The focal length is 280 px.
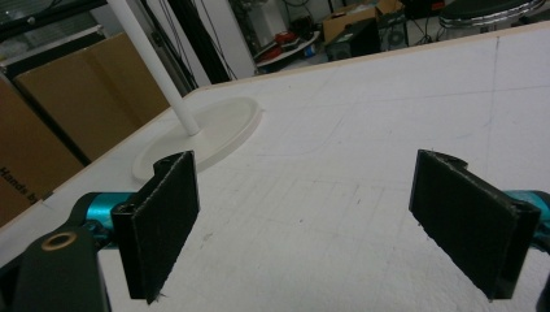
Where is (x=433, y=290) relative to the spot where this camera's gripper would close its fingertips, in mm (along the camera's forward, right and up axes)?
(28, 71, -59)

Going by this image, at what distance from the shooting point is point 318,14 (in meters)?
2.776

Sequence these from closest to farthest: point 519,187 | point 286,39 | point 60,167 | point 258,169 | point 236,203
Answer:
1. point 519,187
2. point 236,203
3. point 258,169
4. point 60,167
5. point 286,39

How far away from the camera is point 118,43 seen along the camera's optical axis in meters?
1.511

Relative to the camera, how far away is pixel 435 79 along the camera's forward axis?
0.307 metres

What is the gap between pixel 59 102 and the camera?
4.220 ft

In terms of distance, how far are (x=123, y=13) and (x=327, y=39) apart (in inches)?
90.36

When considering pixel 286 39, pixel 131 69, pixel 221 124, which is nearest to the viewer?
pixel 221 124

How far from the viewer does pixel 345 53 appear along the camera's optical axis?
162.7 cm

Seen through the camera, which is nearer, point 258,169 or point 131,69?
point 258,169

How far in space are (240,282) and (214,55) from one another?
1.430 metres

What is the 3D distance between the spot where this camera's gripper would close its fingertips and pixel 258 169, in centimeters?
18.5

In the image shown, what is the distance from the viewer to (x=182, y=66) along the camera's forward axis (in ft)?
4.556

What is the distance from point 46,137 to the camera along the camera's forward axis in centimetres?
123.3

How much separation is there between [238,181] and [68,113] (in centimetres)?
139.7

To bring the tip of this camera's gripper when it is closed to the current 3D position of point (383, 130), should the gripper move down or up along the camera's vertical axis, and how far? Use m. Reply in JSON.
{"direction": "up", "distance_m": 0.033}

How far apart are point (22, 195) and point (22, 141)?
0.227 meters

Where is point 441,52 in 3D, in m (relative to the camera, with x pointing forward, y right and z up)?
(0.354, 0.212, 0.132)

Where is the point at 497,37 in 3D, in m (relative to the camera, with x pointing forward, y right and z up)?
(0.331, 0.265, 0.142)

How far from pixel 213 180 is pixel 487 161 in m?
0.246

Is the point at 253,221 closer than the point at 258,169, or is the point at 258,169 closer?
the point at 253,221

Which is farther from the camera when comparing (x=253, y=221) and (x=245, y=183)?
(x=245, y=183)

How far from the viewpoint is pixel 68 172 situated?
1294mm

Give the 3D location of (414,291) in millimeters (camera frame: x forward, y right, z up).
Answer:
(143, 72, -69)

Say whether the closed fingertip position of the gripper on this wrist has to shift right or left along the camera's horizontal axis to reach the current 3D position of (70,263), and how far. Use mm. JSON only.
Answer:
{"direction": "left", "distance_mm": 47}

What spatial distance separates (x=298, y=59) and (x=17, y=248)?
2.598m

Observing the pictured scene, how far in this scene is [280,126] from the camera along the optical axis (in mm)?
356
